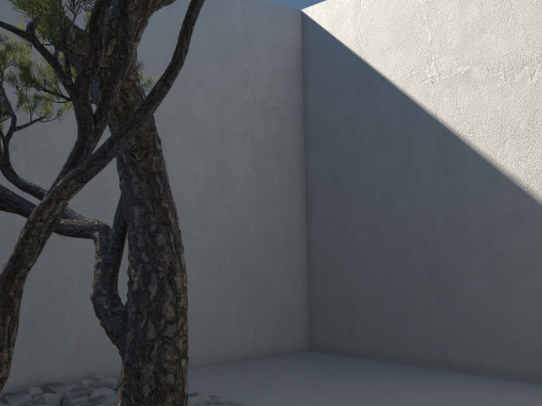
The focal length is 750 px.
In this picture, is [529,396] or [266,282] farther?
[266,282]

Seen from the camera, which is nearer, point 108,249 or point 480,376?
point 108,249

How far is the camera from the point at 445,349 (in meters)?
4.96

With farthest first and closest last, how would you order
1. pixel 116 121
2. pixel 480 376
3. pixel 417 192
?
pixel 417 192, pixel 480 376, pixel 116 121

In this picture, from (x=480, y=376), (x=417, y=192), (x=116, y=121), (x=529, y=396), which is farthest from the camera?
(x=417, y=192)

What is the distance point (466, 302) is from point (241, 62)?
2.42m

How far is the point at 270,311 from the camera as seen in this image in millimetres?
5733

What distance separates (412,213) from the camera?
5189mm

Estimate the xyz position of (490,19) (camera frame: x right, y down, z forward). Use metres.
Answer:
(1.38, -1.15, 4.73)

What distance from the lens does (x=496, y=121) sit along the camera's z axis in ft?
15.4

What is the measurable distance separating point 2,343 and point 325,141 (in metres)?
4.59

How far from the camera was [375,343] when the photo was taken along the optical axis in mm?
5426

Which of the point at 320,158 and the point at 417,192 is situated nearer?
the point at 417,192

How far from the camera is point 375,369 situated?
5002mm

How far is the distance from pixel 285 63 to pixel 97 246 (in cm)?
434

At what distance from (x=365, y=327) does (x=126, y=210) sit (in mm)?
3943

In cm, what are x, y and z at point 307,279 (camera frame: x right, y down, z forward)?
(29, 62, 599)

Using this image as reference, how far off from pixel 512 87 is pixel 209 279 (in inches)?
95.8

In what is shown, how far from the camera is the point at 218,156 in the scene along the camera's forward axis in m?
5.50

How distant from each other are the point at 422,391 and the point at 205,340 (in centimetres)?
172

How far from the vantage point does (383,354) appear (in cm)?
537

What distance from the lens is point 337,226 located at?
5.75 metres

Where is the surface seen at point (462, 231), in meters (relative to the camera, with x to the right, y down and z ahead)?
(1.24, 0.19, 4.87)
